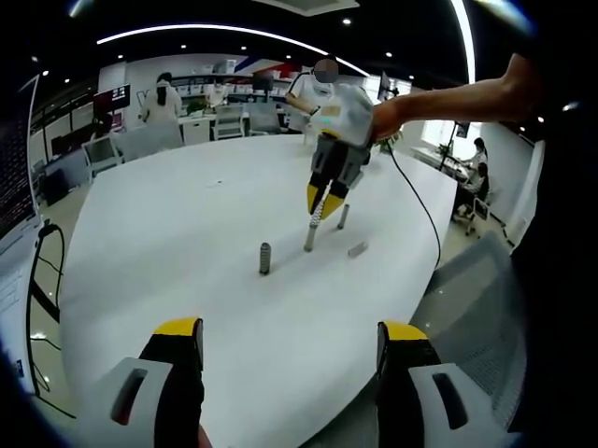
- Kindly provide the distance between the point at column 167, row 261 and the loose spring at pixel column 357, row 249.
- About 35.4 centimetres
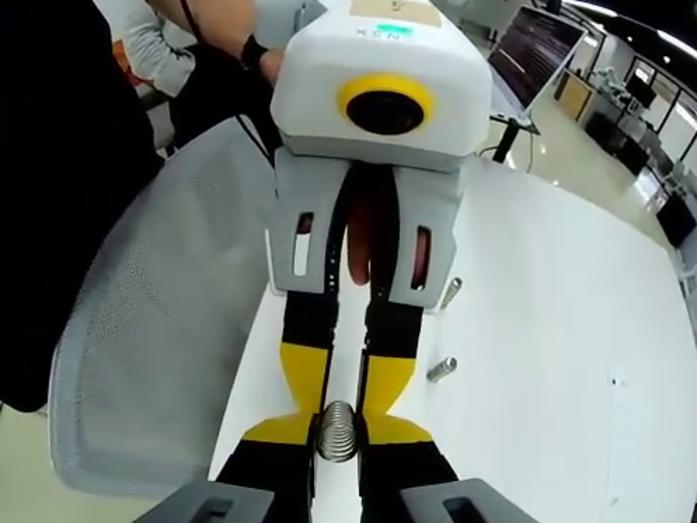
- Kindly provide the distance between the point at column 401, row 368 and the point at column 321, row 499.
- About 22.7 centimetres
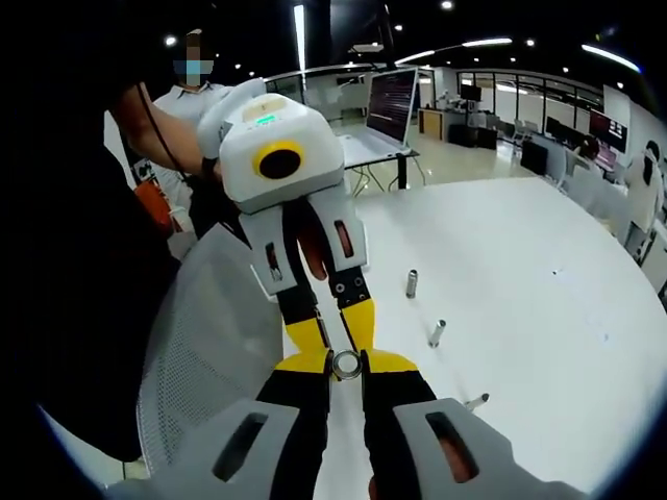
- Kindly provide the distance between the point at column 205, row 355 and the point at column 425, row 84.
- About 649.6 centimetres
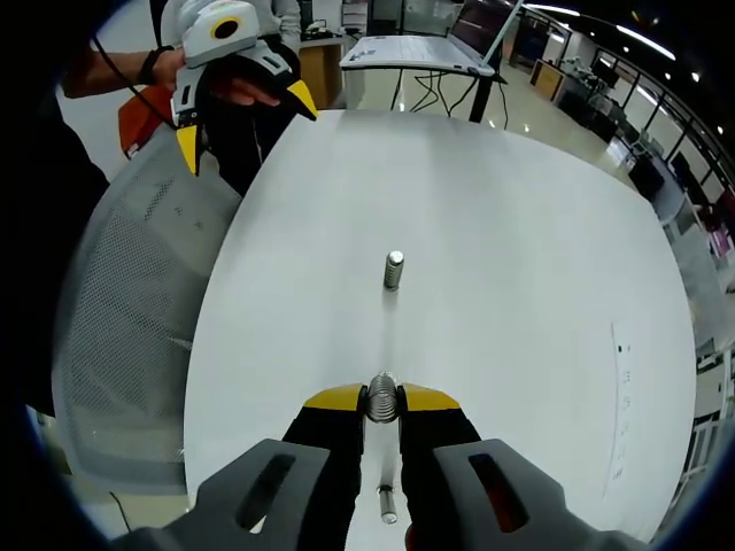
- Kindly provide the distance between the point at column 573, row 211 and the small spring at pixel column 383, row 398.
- About 45.6 centimetres
